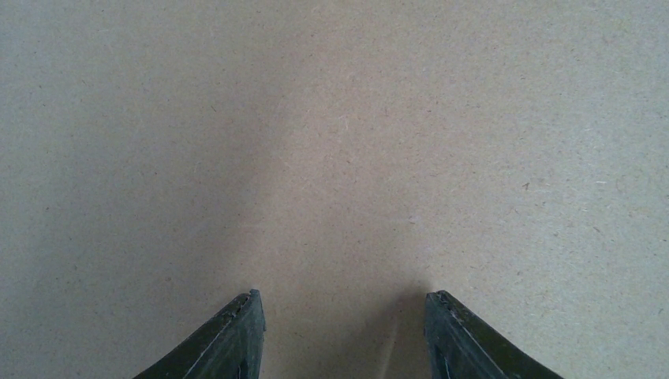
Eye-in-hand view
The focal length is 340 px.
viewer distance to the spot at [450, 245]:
4 inches
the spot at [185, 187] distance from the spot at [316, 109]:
2 inches
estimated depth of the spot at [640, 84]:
4 inches
